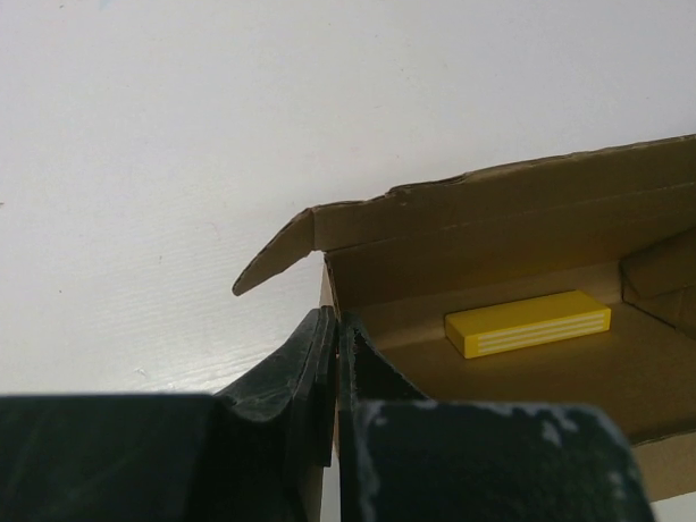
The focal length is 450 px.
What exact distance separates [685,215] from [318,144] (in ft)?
0.68

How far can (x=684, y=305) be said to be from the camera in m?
0.23

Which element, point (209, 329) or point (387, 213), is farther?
point (209, 329)

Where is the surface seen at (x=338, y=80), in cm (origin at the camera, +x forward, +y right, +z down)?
(31.3, -0.7, -12.7)

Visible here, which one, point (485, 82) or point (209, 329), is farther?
point (485, 82)

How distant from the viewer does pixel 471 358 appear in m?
0.23

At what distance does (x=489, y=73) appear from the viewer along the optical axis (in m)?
0.32

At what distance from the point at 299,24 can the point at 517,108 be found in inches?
6.68

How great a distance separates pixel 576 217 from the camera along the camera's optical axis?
0.17m

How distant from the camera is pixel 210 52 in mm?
315

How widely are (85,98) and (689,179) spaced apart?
13.52 inches

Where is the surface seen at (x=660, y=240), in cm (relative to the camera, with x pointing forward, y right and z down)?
(22.2, 15.9, -1.1)

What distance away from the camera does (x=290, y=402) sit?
0.07 metres

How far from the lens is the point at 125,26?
0.32 metres

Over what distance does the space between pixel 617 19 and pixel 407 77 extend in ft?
0.59

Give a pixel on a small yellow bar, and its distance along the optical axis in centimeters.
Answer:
(529, 323), 23.1 centimeters

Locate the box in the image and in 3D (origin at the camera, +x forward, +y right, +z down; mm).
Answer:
[530, 230], at (177, 73, -12)

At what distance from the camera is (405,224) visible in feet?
0.49

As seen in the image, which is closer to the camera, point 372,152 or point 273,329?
point 273,329
